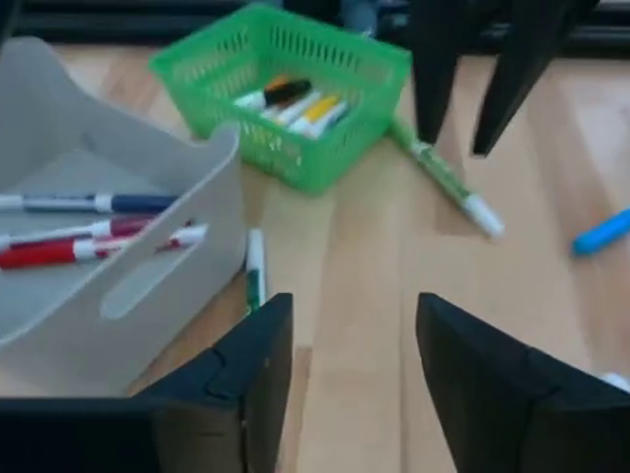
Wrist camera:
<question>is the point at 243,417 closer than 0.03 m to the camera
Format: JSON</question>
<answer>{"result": false}</answer>
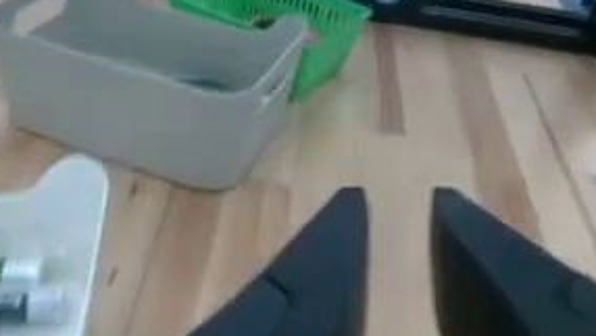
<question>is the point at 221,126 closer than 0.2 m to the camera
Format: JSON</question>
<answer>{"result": false}</answer>
